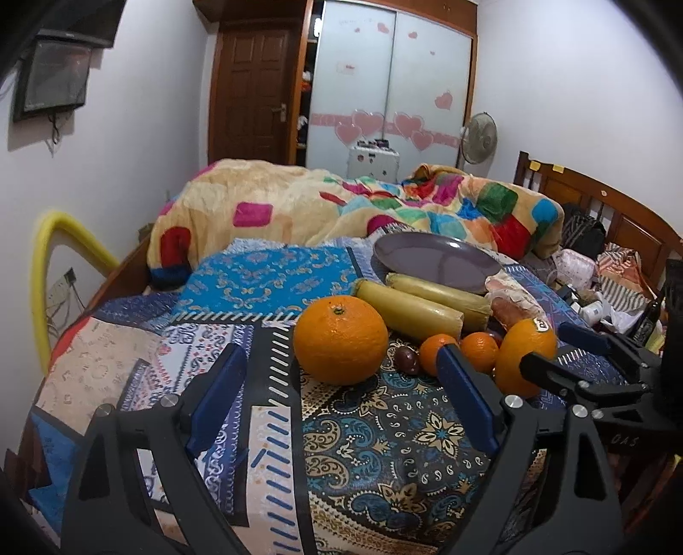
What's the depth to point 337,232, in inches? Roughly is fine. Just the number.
22
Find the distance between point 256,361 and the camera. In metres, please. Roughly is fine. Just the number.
0.19
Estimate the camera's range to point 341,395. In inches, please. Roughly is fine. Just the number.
7
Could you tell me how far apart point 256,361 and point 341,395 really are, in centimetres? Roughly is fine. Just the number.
7
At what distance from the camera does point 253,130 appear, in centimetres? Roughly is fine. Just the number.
224
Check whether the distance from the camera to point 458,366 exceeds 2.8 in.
yes
